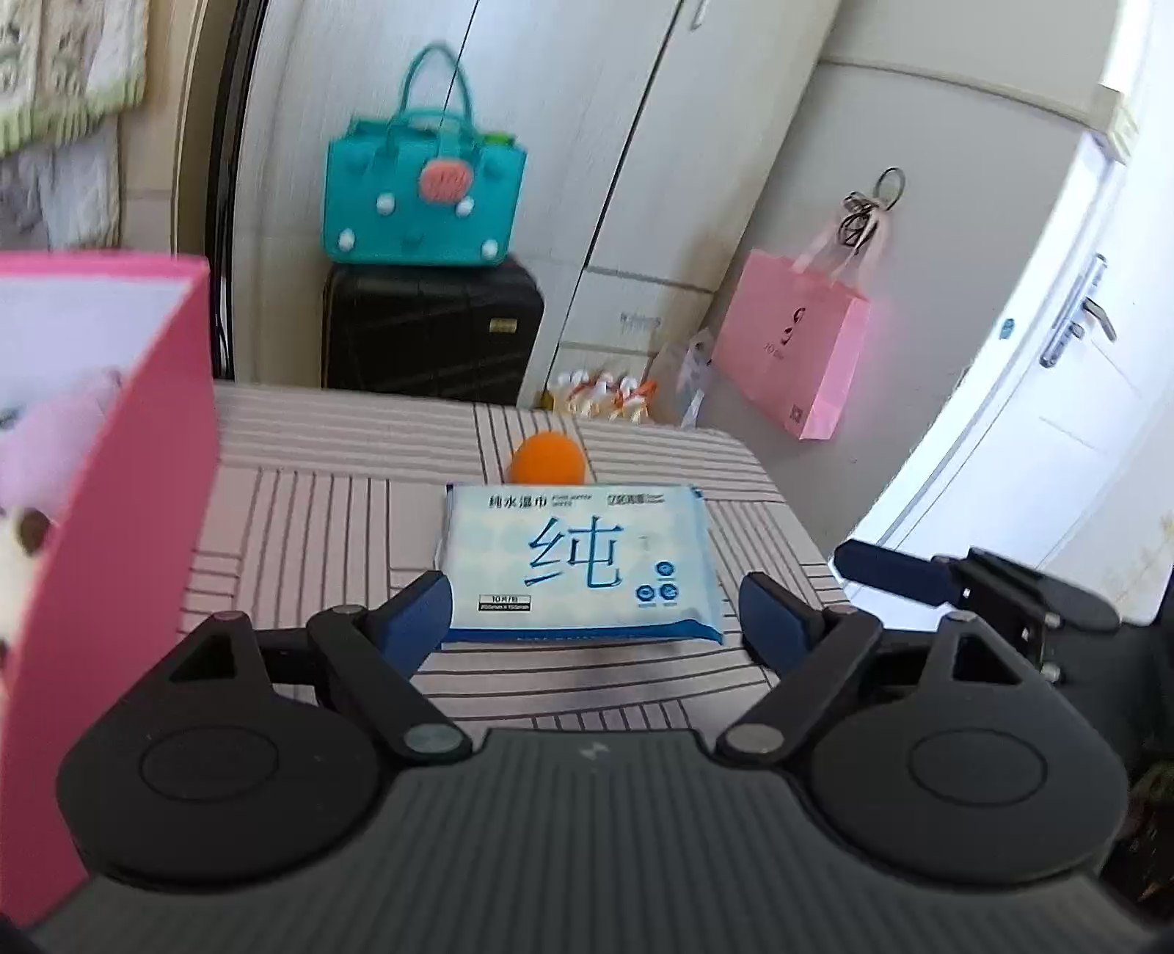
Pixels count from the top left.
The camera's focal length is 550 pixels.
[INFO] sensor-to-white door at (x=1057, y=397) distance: 70.7 cm
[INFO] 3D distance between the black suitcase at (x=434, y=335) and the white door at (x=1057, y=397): 108.0 cm
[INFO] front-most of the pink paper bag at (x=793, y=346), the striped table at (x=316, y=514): the striped table
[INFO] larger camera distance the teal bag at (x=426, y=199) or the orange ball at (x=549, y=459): the teal bag
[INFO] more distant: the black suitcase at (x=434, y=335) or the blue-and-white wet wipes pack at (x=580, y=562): the black suitcase
